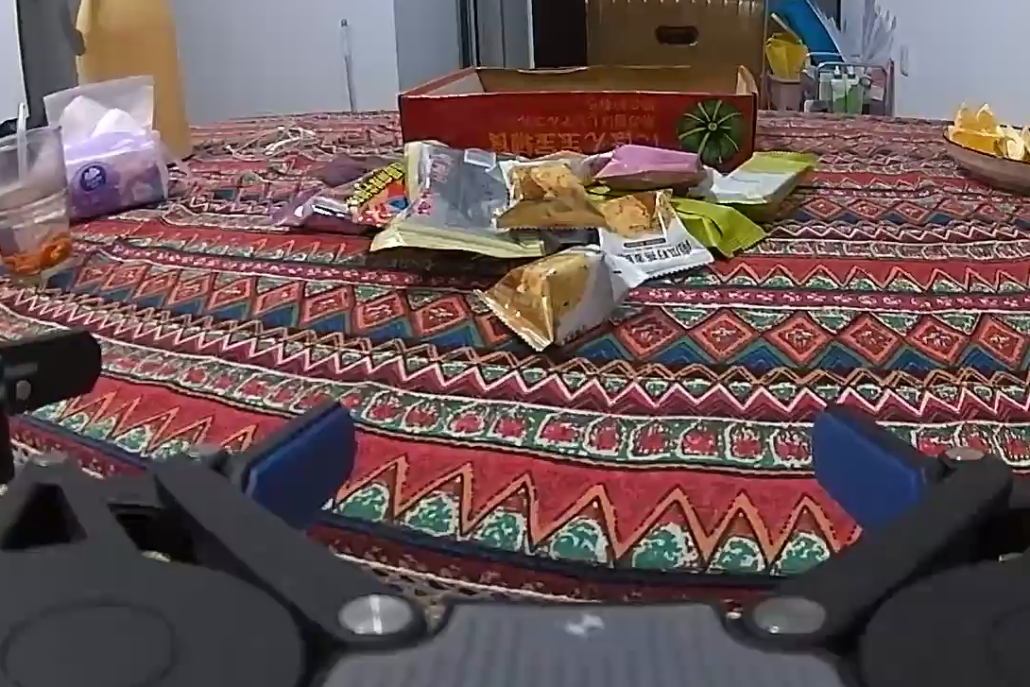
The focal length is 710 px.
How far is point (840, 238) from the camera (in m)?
0.45
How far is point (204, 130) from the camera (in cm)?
95.0
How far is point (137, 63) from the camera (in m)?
0.68
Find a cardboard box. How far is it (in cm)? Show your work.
Location: (592, 110)
Endpoints: (400, 115), (755, 118)
Size in the image = sqrt((755 - 400)^2 + (118 - 115)^2) = 355 px
Physical size ≈ 32.5 cm
Distance = focal length * physical size / size in the image = 710 * 32.5 / 355 = 65.0 cm
